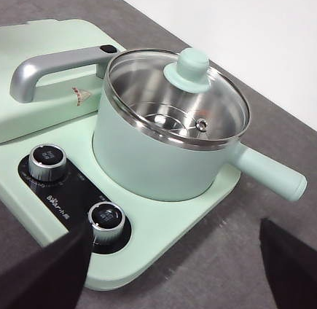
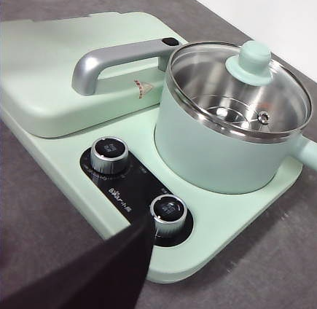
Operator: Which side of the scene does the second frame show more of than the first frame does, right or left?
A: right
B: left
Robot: B
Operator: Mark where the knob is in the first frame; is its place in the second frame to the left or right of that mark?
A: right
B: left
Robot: A
